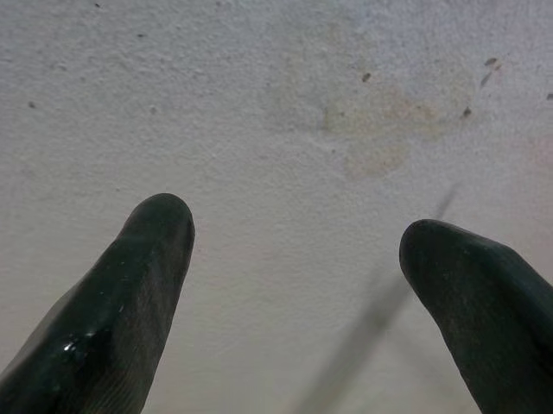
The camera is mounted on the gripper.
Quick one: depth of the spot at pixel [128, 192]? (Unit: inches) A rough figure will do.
About 7 inches
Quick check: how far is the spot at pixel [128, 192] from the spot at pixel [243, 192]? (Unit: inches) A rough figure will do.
About 2 inches
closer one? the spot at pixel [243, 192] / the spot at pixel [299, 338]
The spot at pixel [243, 192]
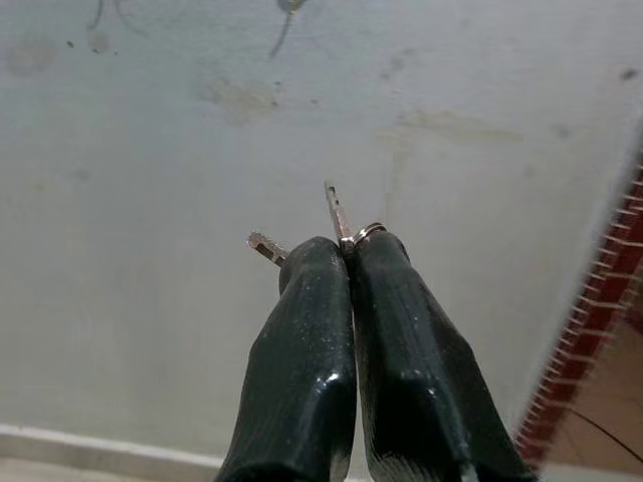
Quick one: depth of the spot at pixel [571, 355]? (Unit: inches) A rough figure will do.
About 26 inches
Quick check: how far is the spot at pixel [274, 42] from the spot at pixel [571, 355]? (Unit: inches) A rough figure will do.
About 26 inches
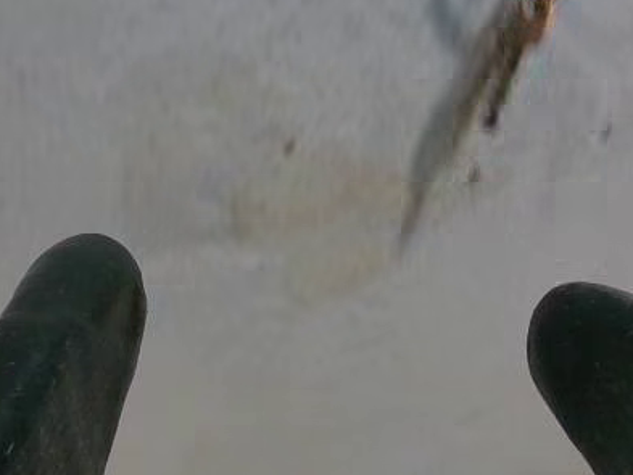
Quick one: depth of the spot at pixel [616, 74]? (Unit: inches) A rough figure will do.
About 8 inches
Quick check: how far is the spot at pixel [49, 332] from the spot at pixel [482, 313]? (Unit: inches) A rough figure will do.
About 8 inches
